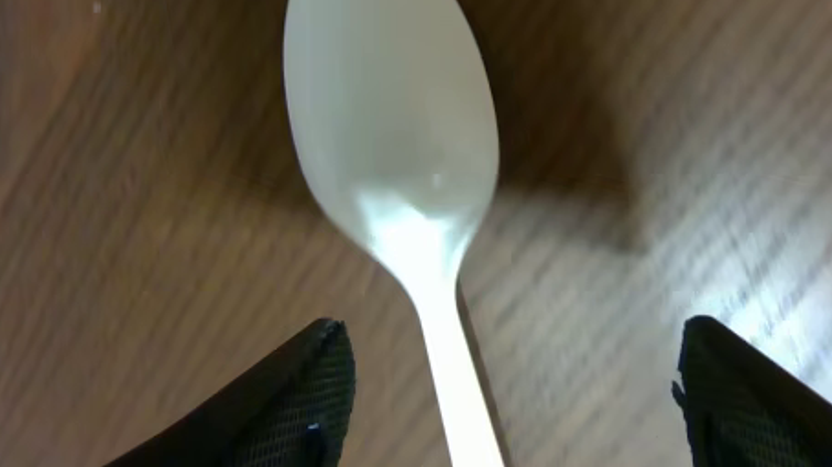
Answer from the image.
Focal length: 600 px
<question>How much lateral travel brings the tool tip in line with the white spoon at [391, 112]?
A. 0.021 meters to the right
B. 0.021 meters to the left</question>
<answer>B.</answer>
<question>Could you work out how far sideways the hand has to go to line up with the white handle at [471, 444]? I need it in metres.</question>
<answer>0.007 meters to the left</answer>
<question>What advance is still needed to bring the fingertips level with the white spoon at [391, 112]?
A. 0.028 meters
B. 0.017 meters</question>
<answer>A.</answer>
